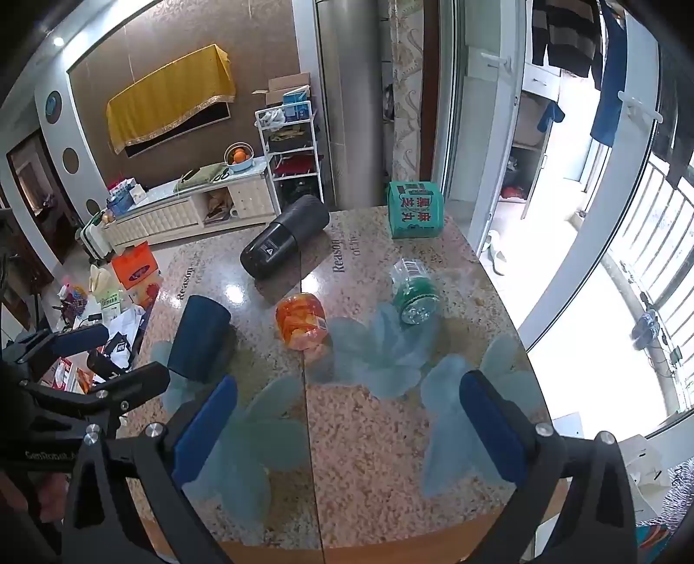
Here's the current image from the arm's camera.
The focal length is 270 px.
* **distance camera to the spot at (471, 95):** 1063 mm
* **the spot at (419, 309) depth estimate:** 362 mm
* **the spot at (419, 309) → the spot at (374, 94) length:** 1471 mm
* **the spot at (452, 108) depth from viewpoint:** 1091 mm
* **closer one (the spot at (374, 94), the spot at (124, 345)):** The spot at (124, 345)
* **sensor-to-spot at (284, 264) distance:** 490 mm
